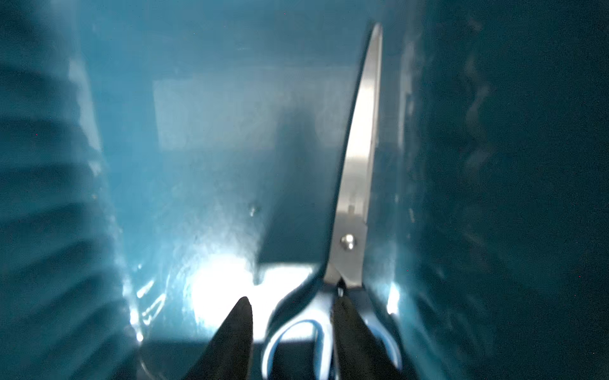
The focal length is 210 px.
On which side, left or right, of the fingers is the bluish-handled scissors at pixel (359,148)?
The answer is right.
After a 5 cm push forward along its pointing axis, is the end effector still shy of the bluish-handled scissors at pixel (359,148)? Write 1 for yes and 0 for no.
0
